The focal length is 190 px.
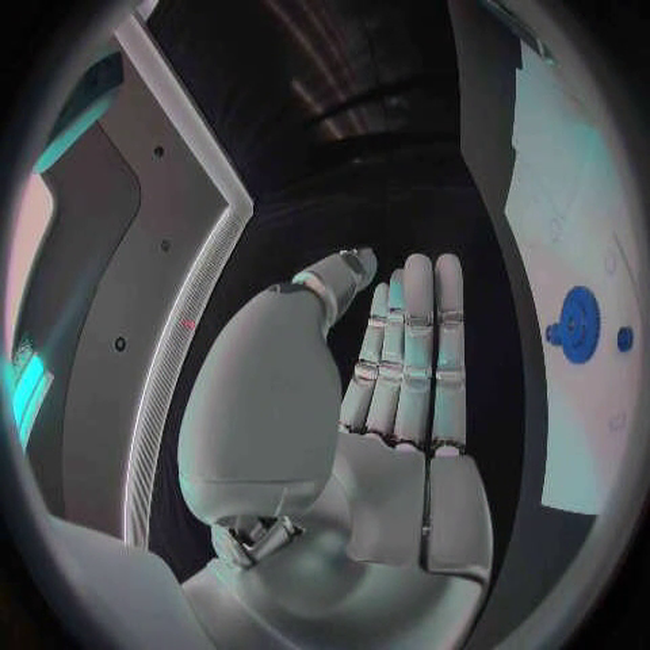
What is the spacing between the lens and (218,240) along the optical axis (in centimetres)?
142.9

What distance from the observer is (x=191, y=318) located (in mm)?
1294

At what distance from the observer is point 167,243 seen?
3.629 feet

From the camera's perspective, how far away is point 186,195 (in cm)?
116.5

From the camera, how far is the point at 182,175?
3.564ft

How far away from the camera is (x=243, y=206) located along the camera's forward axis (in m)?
1.584

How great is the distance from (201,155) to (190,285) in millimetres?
1001

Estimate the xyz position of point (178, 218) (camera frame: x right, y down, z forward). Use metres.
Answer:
(-1.267, -0.728, 1.147)

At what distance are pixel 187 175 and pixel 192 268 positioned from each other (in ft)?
2.285

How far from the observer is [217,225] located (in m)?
1.453

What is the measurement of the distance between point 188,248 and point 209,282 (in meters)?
0.316

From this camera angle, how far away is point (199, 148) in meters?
1.145

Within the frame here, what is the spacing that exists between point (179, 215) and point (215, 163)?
22.21 inches

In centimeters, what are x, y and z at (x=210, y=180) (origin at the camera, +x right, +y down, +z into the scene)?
(-110.4, -109.9, 131.9)

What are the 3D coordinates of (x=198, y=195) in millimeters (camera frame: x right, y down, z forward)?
(-1166, -943, 1255)

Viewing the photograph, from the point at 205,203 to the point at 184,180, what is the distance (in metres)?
0.266

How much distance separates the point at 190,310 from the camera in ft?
4.216

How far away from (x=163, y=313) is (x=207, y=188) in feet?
3.238
